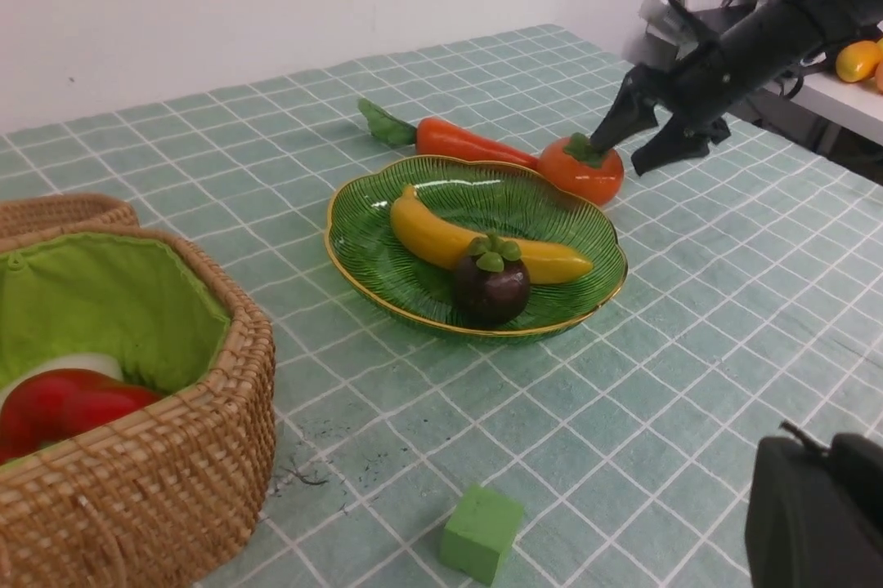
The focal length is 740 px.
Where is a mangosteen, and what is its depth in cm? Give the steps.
Pixel: (492, 278)
Endpoints: (473, 321), (513, 242)
Size in the image = √((513 − 473)² + (321 − 242)²) = 89 px
Physical size ≈ 6.6 cm
Depth = focal length × physical size ÷ size in the image = 740 × 6.6 ÷ 89 = 54.9 cm
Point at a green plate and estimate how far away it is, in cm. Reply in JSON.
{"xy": [492, 197], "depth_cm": 69.1}
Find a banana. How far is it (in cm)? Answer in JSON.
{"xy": [434, 238], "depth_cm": 58.9}
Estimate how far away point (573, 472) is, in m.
0.50
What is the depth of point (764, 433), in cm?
55.9
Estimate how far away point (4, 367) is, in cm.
41.0
